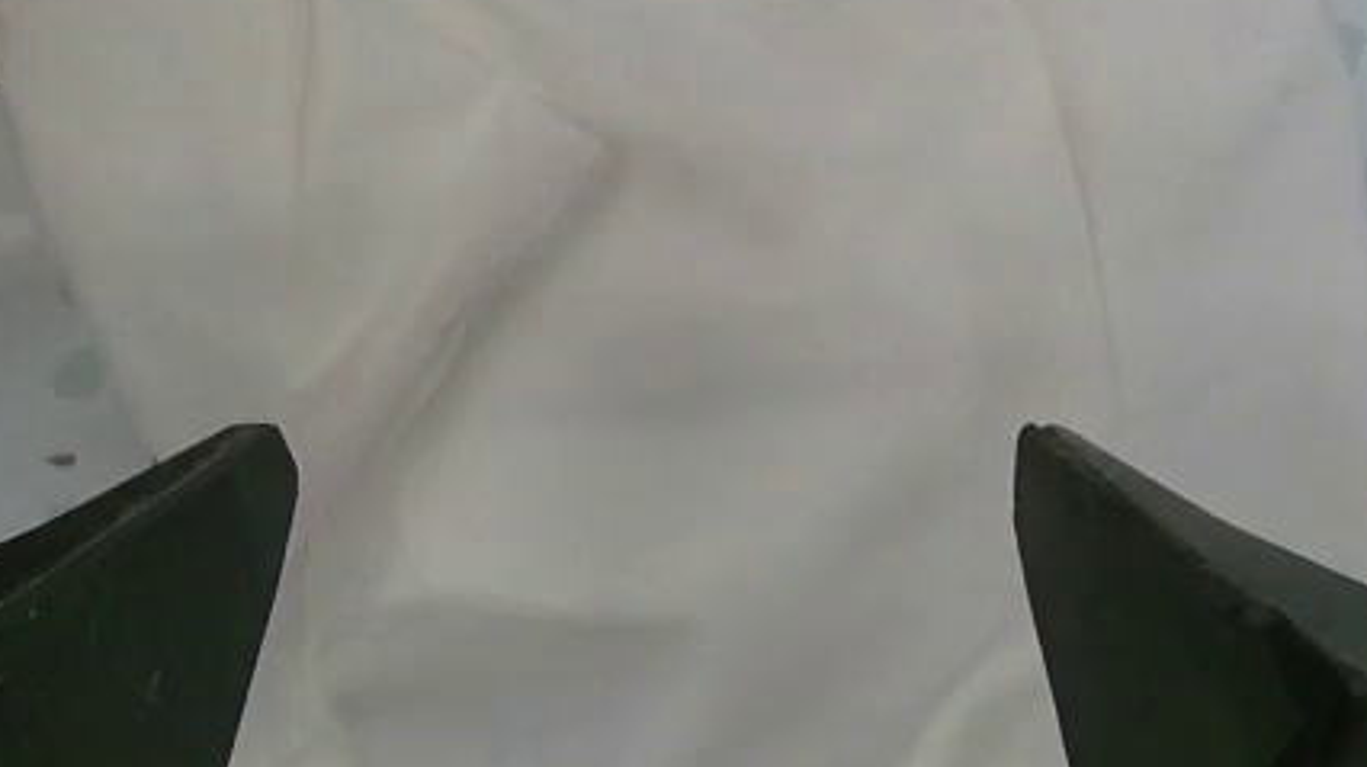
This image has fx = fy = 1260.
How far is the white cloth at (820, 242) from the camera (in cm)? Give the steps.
True span ≈ 26.1 cm
Edges: (108, 331), (1356, 176)
Apparent span = √((1356 − 108)² + (331 − 176)²) = 1258 px
Distance from the camera = focal length × true span ÷ apparent span = 1260 × 26.1 ÷ 1258 = 26.1 cm
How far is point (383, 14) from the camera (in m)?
0.255
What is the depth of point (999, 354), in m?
0.260
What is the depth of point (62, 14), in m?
0.251
